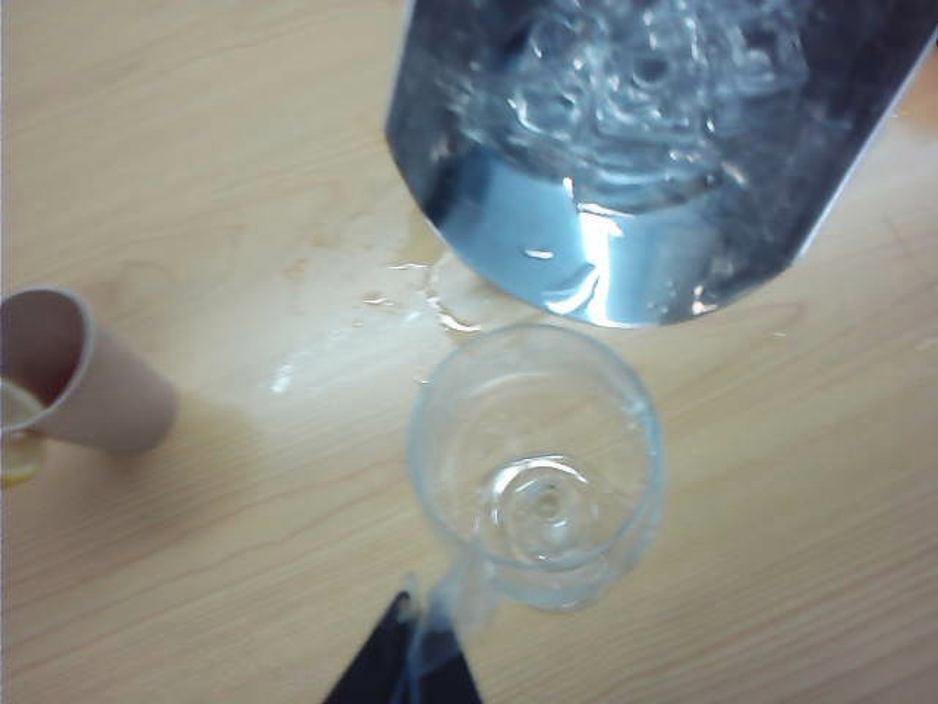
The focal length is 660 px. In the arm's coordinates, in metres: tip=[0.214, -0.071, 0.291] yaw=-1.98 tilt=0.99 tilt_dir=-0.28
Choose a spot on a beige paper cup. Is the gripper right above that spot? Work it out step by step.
Beige paper cup: at (98, 395)
Spot straight below the gripper: (560, 674)
Gap right in the picture ≈ -0.219 m
Gap up in the picture ≈ 0.121 m
Picture right, in the arm's axes = (cos(yaw), sin(yaw)) = (cos(-1.98), sin(-1.98)) = (-0.398, -0.917)
Picture up, in the arm's axes = (-sin(yaw), cos(yaw)) = (0.917, -0.398)
Move = gap right × picture right + gap up × picture up = -0.219 × (-0.398, -0.917) + 0.121 × (0.917, -0.398) = (0.198, 0.153) m
Goal = tip + move = (0.214, -0.071) + (0.198, 0.153) = (0.412, 0.082) m
Length of the move = √(0.198² + 0.153²) = 0.250 m
Lined up (within 0.02 m)? 0.250 ≥ 0.02, so no
